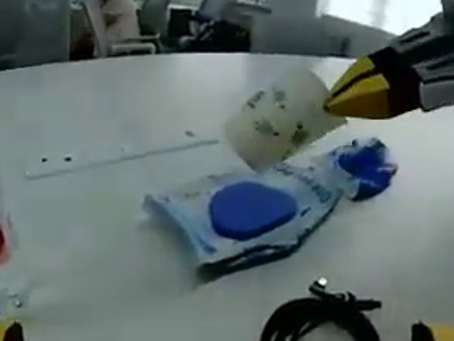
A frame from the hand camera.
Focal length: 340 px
Query: Along whichever side is longest, how long is the paper cup at (x=283, y=117) (metres)? Leave out the unit.
Result: 0.09
Query: For the paper cup at (x=283, y=117), is its width over 0.08 m?
Result: no
